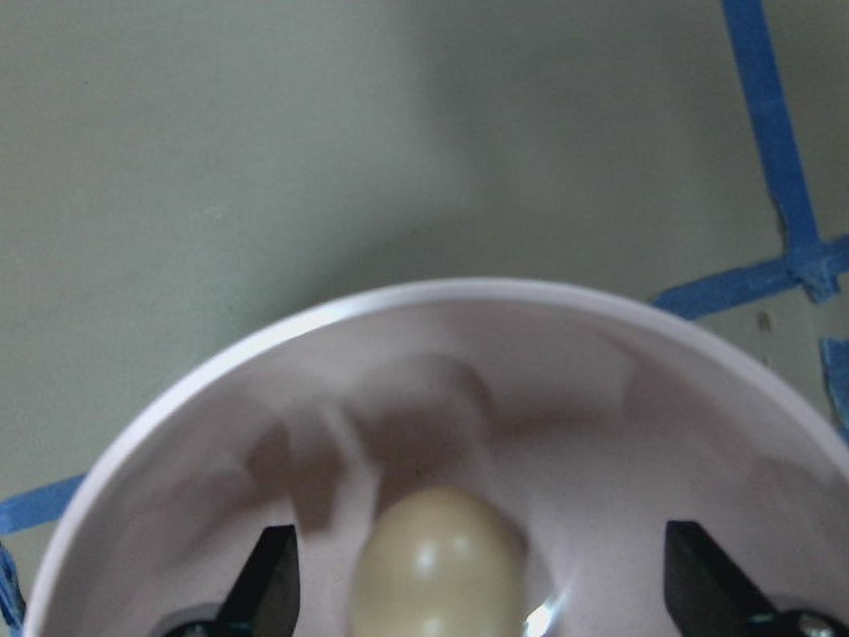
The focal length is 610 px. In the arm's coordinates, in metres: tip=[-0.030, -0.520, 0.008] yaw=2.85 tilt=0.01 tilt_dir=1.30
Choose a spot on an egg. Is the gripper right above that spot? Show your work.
Egg: at (438, 566)
Spot straight below the gripper: (475, 540)
Offset right in the picture ≈ -0.010 m
Offset up in the picture ≈ 0.002 m
Picture right, in the arm's axes = (cos(yaw), sin(yaw)) = (cos(2.85), sin(2.85)) = (-0.958, 0.287)
Picture up, in the arm's axes = (-sin(yaw), cos(yaw)) = (-0.287, -0.958)
Move = offset right * picture right + offset up * picture up = -0.010 * (-0.958, 0.287) + 0.002 * (-0.287, -0.958) = (0.009, -0.005) m
Target = tip + move = (-0.030, -0.520) + (0.009, -0.005) = (-0.021, -0.525) m
Length of the move = sqrt(0.009^2 + (-0.005)^2) = 0.010 m
Lined up (within 0.02 m)? 0.010 < 0.02, so yes
